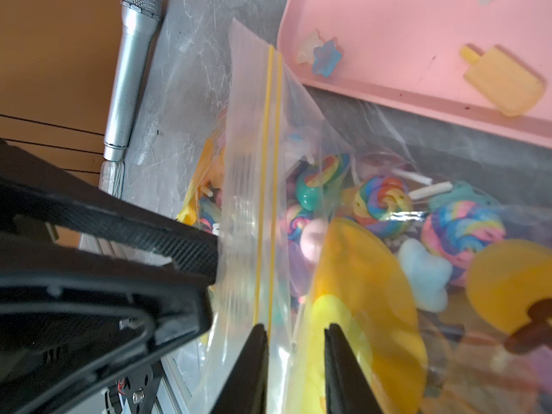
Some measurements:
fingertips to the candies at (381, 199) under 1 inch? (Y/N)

N

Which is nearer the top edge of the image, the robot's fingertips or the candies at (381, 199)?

The candies at (381, 199) is nearer the top of the image than the robot's fingertips.

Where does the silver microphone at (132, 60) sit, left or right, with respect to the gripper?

Going by the photo, left.

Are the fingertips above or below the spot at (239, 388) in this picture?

The fingertips appear above the spot at (239, 388) in the picture.

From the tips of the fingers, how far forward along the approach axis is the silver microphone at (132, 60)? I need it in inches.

13.8 inches along the approach axis.

